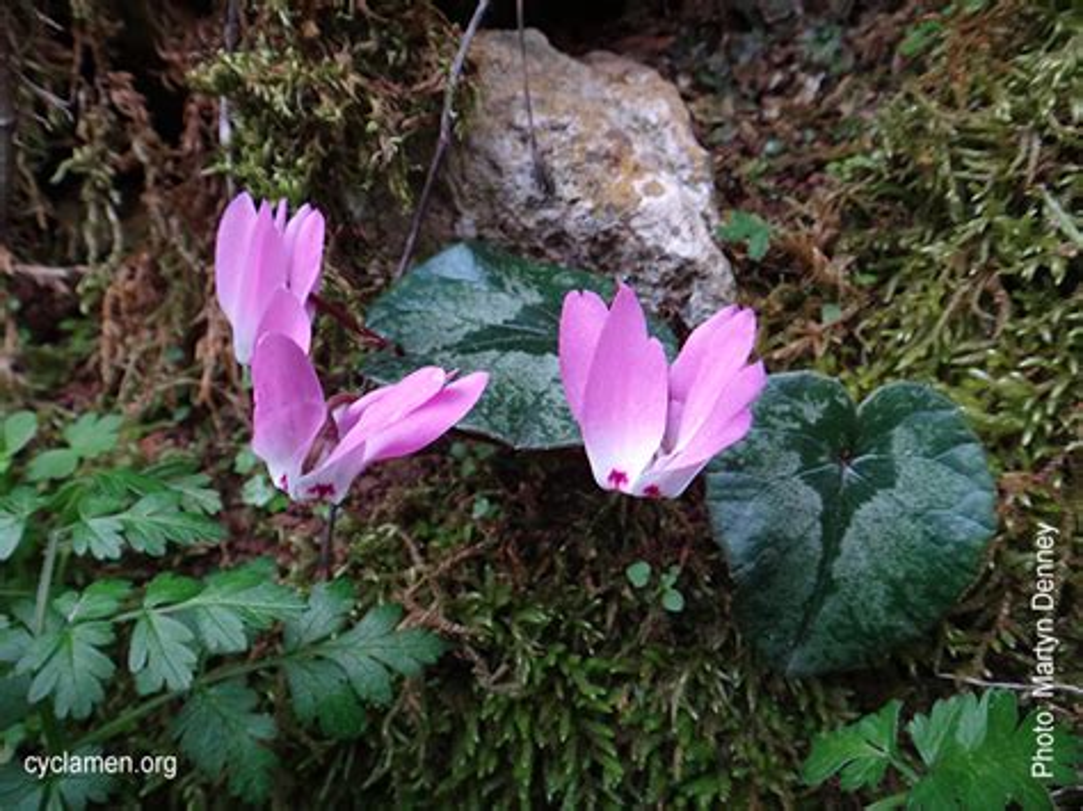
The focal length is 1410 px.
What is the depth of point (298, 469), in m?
0.218
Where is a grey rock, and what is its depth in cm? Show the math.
Position in the image: (590, 172)
Opposite edges: (471, 58), (732, 284)
Span in pixels = √((732 - 471)² + (284 - 58)²) = 345 px
True span ≈ 7.1 cm
Depth = focal length × true span / span in pixels = 1410 × 7.1 / 345 = 29.0 cm
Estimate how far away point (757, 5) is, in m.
0.327
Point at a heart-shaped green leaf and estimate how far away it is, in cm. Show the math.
Position in the image: (490, 336)
Opposite edges: (396, 284), (670, 352)
Span in pixels = √((670 - 396)² + (352 - 284)²) = 282 px
True span ≈ 5.1 cm
Depth = focal length × true span / span in pixels = 1410 × 5.1 / 282 = 25.5 cm
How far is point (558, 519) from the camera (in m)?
0.261
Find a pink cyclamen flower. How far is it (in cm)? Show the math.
Position in the image: (341, 426)
Opposite edges: (257, 426), (471, 407)
Span in pixels = √((471 - 257)² + (426 - 407)²) = 215 px
True span ≈ 3.3 cm
Depth = focal length × true span / span in pixels = 1410 × 3.3 / 215 = 21.6 cm
